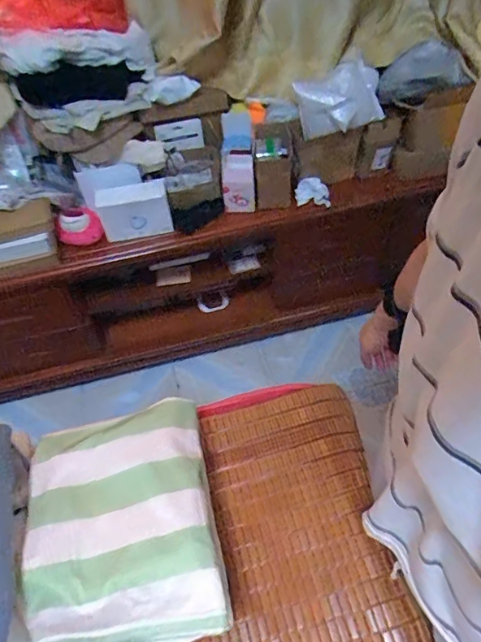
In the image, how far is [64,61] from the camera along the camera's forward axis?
950 mm

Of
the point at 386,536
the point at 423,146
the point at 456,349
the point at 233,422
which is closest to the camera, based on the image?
the point at 456,349

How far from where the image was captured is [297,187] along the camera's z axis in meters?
1.120

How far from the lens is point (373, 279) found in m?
1.371

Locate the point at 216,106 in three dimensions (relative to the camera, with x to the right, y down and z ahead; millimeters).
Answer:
(-57, -510, 1110)

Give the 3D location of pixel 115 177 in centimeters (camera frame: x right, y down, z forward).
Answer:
(-28.4, -32.6, 106.4)

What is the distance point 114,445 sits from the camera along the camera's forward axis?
2.317 ft

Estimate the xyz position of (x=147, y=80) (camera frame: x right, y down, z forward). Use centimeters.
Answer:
(-20.9, -54.1, 105.1)

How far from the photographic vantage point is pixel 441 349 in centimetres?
32.3

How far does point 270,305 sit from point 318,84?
65.8cm

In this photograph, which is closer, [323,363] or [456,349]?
[456,349]

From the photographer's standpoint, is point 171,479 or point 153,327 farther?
point 153,327

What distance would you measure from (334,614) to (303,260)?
2.841ft

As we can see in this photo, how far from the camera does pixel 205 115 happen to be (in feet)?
3.655

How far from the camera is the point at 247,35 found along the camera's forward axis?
1051mm

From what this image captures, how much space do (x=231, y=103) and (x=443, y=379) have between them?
3.228 feet

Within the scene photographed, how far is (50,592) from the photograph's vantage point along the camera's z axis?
0.592 meters

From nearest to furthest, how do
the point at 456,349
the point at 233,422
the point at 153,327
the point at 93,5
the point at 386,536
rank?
the point at 456,349 < the point at 386,536 < the point at 233,422 < the point at 93,5 < the point at 153,327

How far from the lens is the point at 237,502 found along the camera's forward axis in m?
0.795

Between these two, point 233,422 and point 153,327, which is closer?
point 233,422

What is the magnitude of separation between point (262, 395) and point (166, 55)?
0.797 meters

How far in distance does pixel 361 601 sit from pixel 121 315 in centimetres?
95.9

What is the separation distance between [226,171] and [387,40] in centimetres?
49.1
